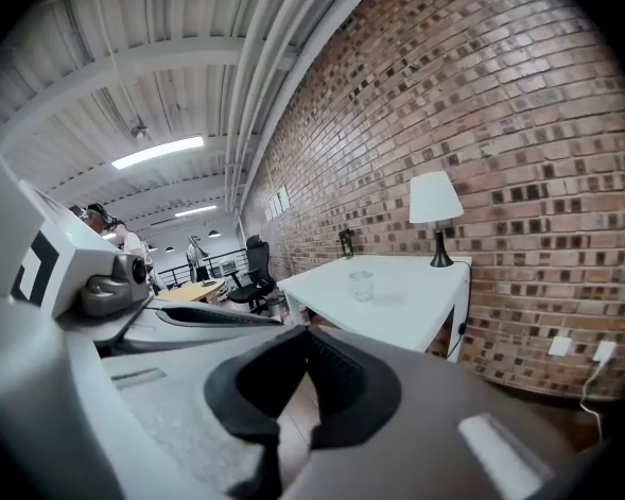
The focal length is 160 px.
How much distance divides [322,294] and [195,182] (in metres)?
4.394

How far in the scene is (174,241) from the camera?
3890 mm

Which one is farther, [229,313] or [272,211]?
[272,211]

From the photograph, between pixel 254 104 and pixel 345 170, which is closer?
pixel 345 170

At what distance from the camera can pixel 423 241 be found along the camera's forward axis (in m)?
0.715

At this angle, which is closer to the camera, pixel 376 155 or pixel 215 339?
pixel 215 339

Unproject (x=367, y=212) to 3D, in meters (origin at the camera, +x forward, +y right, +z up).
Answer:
(0.978, 0.352, 0.236)

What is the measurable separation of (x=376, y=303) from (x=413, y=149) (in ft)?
2.361

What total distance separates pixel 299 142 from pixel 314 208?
26.67 inches

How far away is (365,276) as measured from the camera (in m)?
0.472

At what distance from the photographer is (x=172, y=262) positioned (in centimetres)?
386.9

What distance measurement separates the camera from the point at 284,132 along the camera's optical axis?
1563mm

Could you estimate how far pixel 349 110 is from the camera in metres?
0.822

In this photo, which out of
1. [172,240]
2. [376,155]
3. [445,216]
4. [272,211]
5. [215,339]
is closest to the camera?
[215,339]

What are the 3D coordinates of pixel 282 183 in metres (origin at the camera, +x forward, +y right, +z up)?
(1.932, -0.378, 0.856)

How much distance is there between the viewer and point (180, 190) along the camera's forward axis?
10.243ft

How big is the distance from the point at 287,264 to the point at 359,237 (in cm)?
166.4

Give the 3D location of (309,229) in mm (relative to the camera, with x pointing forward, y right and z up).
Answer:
(1668, -33, 212)

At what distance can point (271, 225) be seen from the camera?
9.116ft

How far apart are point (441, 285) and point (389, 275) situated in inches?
8.86

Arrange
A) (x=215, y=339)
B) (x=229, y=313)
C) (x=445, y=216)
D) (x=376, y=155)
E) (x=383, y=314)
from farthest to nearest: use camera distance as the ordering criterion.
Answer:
(x=376, y=155), (x=445, y=216), (x=383, y=314), (x=229, y=313), (x=215, y=339)

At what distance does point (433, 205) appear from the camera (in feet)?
1.564

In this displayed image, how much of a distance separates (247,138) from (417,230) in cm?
246.6
